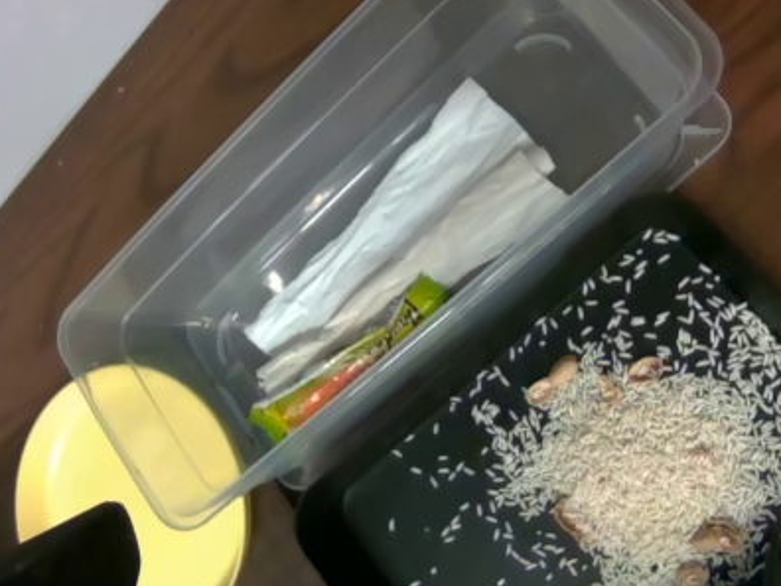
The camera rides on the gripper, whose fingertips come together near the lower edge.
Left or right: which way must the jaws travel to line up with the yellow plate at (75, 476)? That's left.
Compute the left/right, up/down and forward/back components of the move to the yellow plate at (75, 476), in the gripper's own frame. Go 260 millimetres to the left, 208 millimetres down and 289 millimetres forward.
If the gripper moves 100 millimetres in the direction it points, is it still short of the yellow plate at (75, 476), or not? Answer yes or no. Yes
